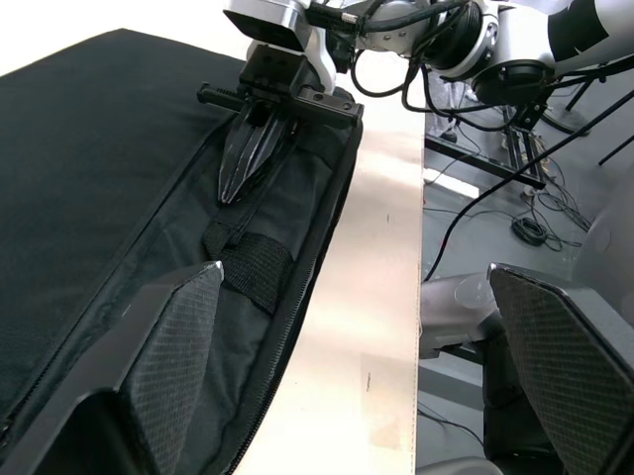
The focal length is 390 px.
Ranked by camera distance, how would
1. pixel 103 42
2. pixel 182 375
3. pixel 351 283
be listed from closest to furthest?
pixel 182 375, pixel 351 283, pixel 103 42

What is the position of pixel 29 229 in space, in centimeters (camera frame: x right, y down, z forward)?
(-16.4, -0.4, 21.8)

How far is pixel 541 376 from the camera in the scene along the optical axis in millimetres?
80

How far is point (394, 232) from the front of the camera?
32.4 cm

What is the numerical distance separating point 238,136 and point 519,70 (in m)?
0.23

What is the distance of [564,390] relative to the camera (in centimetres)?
7.2

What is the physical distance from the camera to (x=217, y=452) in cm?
17.7

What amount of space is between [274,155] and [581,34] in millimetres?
261

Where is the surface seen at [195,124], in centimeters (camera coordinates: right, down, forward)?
(-9.7, -8.8, 30.7)

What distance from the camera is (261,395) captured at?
7.73 inches

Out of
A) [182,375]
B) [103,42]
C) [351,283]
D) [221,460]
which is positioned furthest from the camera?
[103,42]

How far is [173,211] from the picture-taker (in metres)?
0.26

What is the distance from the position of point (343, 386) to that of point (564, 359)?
6.78 inches

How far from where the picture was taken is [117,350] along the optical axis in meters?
0.06

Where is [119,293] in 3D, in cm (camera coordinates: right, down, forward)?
(-10.7, 3.1, 20.9)

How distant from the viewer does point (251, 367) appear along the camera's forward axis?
0.675 feet

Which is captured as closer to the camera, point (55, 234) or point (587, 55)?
point (55, 234)

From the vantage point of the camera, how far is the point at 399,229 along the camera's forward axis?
0.33m

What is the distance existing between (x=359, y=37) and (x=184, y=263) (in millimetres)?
203

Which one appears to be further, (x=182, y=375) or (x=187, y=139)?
(x=187, y=139)

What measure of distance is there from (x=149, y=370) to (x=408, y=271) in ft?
0.83

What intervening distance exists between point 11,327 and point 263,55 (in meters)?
0.23

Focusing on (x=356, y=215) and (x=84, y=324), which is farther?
(x=356, y=215)
